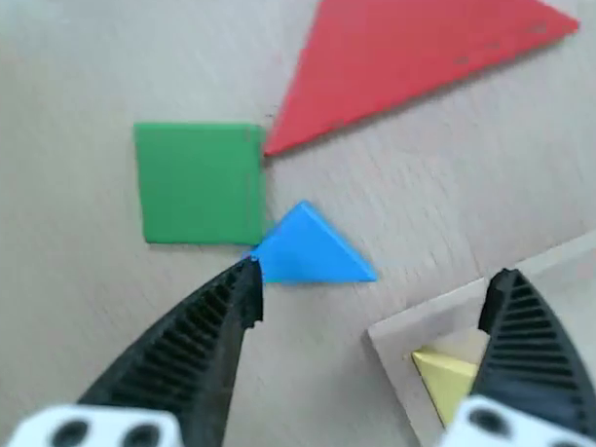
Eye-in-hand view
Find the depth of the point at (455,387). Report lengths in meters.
0.154
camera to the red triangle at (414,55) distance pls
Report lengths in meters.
0.127
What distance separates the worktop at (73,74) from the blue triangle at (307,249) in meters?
0.087
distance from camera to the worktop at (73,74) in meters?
0.129
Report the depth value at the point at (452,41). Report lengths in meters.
0.127
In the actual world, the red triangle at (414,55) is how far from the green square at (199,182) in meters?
0.074
